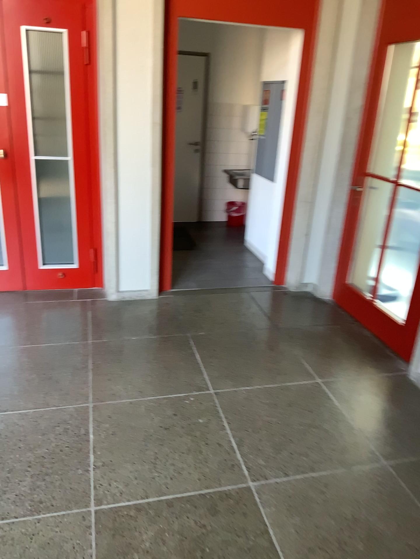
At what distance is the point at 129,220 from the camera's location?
3596mm

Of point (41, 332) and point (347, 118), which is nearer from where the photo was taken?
point (41, 332)

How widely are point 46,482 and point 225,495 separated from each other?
763mm

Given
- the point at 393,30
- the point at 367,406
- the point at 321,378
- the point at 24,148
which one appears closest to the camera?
the point at 367,406

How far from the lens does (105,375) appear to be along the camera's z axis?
274cm

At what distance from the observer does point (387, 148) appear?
11.3 ft

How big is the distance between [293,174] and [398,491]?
259 centimetres

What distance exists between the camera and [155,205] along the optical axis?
3646mm

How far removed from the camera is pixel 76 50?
332 centimetres

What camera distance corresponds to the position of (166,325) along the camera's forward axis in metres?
3.38

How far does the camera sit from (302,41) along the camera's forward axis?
11.7ft

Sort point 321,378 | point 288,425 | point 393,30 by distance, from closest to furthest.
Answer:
point 288,425 < point 321,378 < point 393,30

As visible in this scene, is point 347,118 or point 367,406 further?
point 347,118

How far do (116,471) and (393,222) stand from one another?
2.39 m

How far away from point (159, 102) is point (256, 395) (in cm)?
213

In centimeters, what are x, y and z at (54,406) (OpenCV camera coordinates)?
(-81, 70, 244)

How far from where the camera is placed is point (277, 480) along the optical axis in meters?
2.07

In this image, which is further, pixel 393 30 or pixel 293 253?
pixel 293 253

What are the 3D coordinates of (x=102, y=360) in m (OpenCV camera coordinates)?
(-0.66, 0.54, 2.89)

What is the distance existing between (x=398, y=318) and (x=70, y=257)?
2.75m

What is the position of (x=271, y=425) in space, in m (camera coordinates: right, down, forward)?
(0.32, 0.79, 2.40)

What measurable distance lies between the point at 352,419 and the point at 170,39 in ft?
8.95

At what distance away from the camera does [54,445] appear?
217 cm
